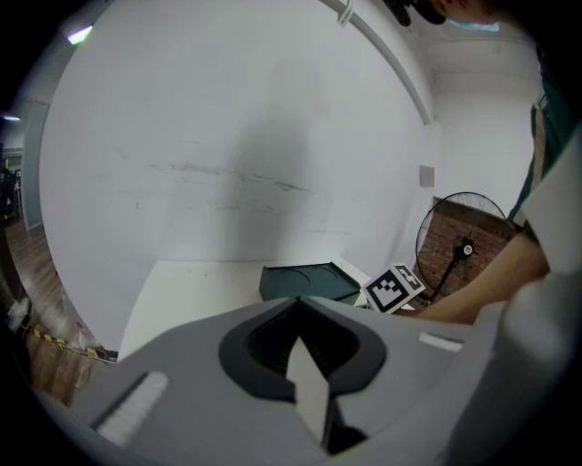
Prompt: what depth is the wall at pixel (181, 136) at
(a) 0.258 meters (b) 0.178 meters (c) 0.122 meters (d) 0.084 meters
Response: (a) 0.258 meters

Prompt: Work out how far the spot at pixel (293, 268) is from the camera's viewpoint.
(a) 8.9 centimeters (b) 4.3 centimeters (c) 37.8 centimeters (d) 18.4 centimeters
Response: (c) 37.8 centimeters

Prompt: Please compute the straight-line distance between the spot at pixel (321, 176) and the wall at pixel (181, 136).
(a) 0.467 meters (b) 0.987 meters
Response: (a) 0.467 meters

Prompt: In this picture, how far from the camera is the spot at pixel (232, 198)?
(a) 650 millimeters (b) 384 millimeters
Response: (b) 384 millimeters

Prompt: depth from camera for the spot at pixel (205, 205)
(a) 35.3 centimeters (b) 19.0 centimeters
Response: (a) 35.3 centimeters

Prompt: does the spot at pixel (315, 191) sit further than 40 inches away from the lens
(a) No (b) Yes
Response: (a) No

